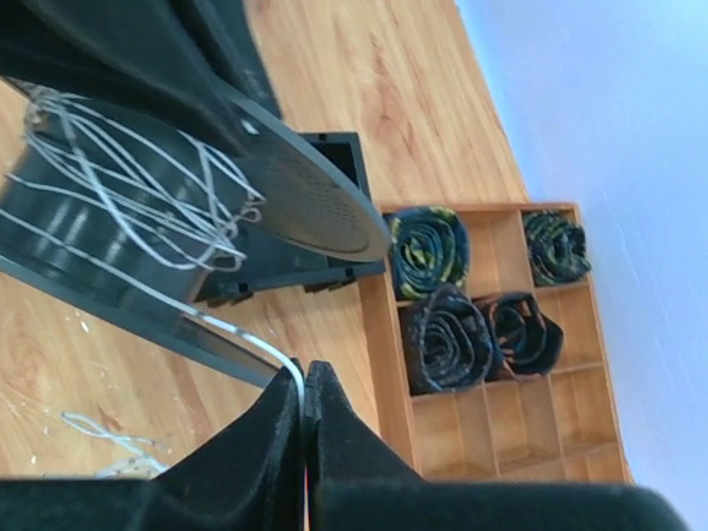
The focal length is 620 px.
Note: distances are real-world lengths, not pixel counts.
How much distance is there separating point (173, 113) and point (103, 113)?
34 mm

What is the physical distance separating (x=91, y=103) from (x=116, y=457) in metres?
0.349

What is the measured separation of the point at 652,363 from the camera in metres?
0.664

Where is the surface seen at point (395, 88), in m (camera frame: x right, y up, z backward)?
(0.043, 0.182, -0.653)

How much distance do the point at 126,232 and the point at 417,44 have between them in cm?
55.7

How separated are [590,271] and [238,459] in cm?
61.5

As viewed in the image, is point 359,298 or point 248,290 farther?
point 359,298

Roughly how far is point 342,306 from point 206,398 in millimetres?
151

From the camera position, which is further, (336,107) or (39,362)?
(336,107)

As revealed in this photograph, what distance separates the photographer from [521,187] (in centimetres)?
71.7

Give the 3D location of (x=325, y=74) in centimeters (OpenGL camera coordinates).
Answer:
(-2.9, 18.5, -61.2)

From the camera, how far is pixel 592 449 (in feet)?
2.086

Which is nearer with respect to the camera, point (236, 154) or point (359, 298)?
point (236, 154)

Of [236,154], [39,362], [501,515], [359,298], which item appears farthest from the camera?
[359,298]

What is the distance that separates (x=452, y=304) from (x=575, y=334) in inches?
8.00

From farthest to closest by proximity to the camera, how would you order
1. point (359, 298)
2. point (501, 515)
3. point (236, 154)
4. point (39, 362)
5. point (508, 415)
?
point (508, 415)
point (359, 298)
point (39, 362)
point (236, 154)
point (501, 515)

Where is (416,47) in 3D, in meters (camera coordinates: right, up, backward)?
(0.066, 0.233, -0.677)

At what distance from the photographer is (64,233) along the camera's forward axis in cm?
18.3

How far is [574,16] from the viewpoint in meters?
0.629

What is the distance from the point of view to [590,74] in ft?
2.074

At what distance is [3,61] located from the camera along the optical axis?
143 mm

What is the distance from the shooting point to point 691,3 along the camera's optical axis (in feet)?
1.775

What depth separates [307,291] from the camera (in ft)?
1.815
